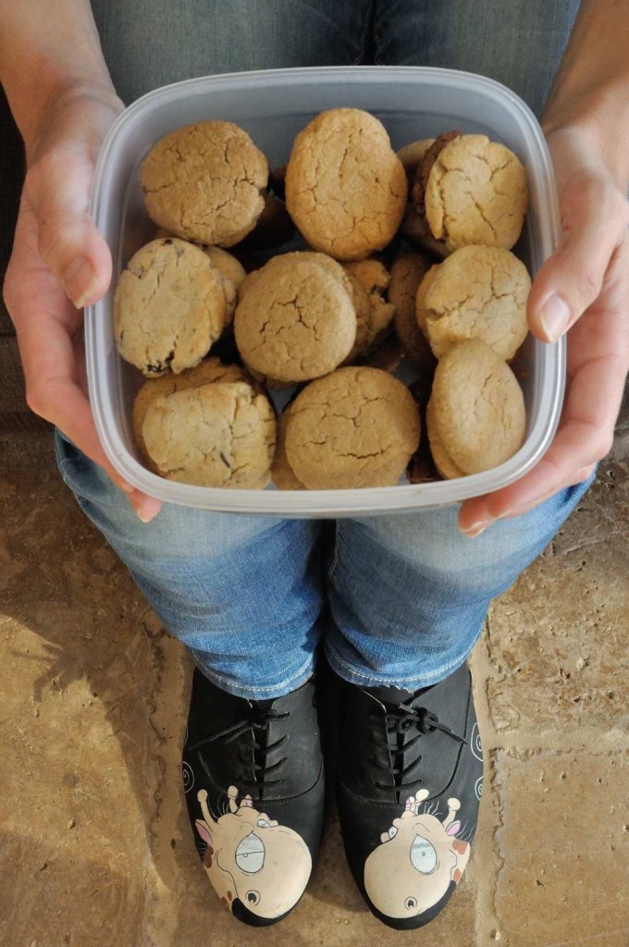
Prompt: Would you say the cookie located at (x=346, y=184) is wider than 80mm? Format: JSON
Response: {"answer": false}

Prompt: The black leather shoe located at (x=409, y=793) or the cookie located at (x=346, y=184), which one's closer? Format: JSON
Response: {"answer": "cookie"}

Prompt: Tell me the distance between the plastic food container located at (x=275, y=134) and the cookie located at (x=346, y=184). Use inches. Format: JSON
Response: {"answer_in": 2.9}

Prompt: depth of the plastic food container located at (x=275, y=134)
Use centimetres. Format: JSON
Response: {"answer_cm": 56.9}

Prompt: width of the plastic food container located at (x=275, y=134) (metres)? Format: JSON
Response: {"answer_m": 0.237}

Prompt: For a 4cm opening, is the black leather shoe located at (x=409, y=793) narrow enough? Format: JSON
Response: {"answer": false}

